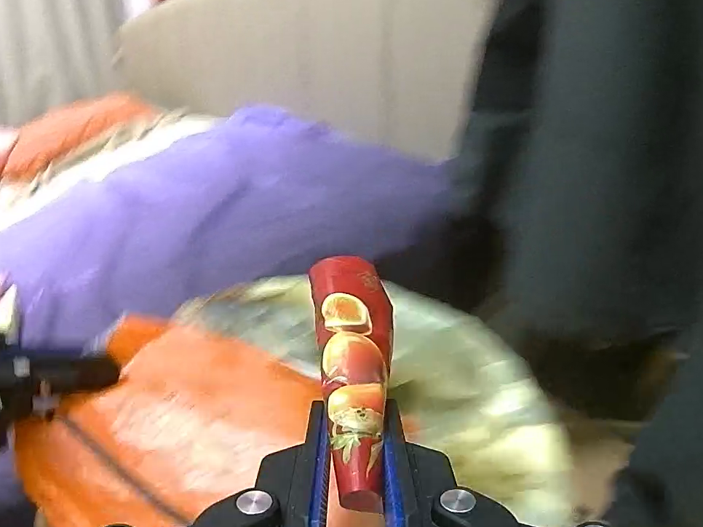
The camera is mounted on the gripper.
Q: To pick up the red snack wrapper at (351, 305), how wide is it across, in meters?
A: 0.016 meters.
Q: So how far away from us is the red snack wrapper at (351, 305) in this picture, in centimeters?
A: 13.0 centimeters.
